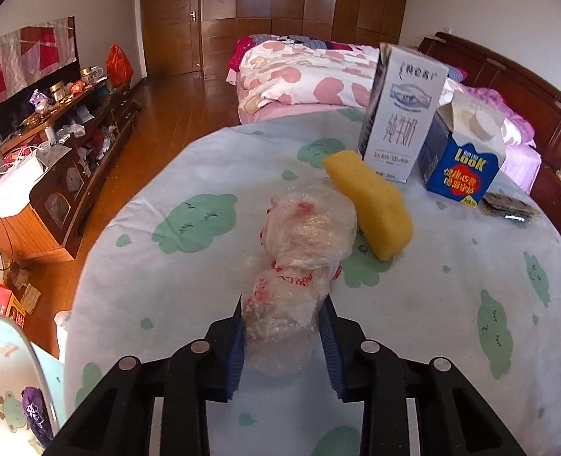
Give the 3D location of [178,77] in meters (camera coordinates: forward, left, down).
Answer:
(2.727, 1.410, -2.083)

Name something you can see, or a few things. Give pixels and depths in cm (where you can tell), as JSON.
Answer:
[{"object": "yellow sponge", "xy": [372, 206], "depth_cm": 15.2}, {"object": "cluttered wooden cabinet", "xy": [57, 166]}, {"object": "green trash bin lid", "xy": [1, 385]}, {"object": "dark snack packet", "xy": [509, 210]}, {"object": "crumpled clear plastic bag", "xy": [304, 249]}, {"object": "blue Look carton", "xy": [463, 154], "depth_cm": 18.2}]

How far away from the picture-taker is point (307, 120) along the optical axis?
286 millimetres

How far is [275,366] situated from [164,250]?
0.10 m

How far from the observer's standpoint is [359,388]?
0.06m

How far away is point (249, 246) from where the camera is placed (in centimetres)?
16.0

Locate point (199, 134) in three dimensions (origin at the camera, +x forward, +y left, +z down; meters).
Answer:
(1.520, 0.548, -0.637)

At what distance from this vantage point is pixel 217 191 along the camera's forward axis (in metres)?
0.19

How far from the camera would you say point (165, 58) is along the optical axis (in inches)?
103.79

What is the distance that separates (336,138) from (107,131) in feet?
5.21

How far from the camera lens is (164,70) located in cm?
275.8

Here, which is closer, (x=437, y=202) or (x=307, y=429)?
(x=307, y=429)

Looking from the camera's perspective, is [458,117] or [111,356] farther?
[458,117]

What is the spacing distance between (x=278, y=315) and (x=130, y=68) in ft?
6.76

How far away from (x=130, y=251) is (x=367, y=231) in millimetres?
164

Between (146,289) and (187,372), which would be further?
(146,289)

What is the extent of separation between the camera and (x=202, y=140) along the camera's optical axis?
242 millimetres

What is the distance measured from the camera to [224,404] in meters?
0.10
